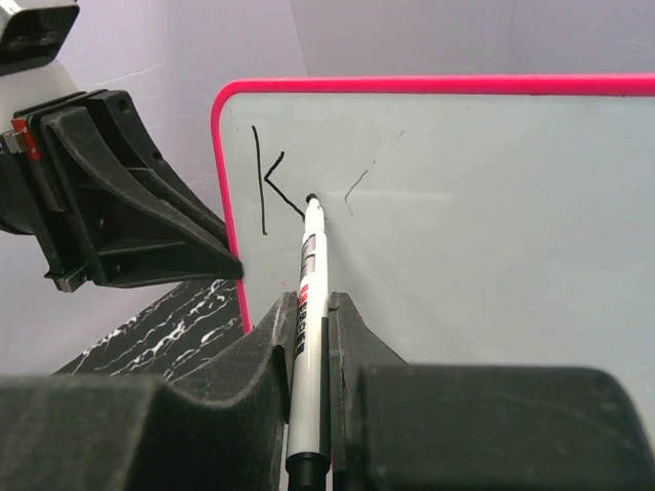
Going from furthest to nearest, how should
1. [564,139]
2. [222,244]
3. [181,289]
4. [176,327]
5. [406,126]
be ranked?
[181,289]
[176,327]
[222,244]
[406,126]
[564,139]

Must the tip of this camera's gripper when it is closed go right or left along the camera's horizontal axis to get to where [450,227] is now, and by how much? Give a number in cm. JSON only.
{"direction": "right", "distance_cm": 5.3}

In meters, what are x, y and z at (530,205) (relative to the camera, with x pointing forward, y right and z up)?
(0.153, 0.071, 0.014)

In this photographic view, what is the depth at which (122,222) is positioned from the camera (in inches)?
9.71

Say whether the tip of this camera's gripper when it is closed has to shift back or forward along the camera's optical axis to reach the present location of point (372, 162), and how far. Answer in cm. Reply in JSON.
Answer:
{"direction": "forward", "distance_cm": 3.2}

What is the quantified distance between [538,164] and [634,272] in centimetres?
4.7

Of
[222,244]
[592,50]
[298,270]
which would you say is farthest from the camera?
[592,50]

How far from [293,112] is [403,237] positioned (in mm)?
73

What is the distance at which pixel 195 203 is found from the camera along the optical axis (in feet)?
0.847

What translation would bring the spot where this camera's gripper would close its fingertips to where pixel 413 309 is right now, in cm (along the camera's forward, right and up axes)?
(4.8, 4.3, -0.9)

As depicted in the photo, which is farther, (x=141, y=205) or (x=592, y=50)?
(x=592, y=50)

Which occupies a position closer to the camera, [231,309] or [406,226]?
[406,226]

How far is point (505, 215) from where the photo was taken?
15.9cm

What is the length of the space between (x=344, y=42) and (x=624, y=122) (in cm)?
69.8

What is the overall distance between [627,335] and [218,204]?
2.409 ft

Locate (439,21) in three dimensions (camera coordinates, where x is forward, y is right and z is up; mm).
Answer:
(606, 154, 307)

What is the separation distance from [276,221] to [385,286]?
6.4 cm

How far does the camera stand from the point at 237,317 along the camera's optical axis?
26.70 inches

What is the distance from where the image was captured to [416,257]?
0.611ft

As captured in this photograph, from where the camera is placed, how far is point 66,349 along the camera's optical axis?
27.71 inches

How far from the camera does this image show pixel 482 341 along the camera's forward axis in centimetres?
18.4

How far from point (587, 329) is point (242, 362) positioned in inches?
5.23

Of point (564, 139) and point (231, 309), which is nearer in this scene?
point (564, 139)

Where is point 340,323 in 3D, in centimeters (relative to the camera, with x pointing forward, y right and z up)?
(10.8, 0.3, -1.9)

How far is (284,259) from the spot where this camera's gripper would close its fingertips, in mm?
83

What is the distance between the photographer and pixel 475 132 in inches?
6.07

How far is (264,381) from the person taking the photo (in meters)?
0.075
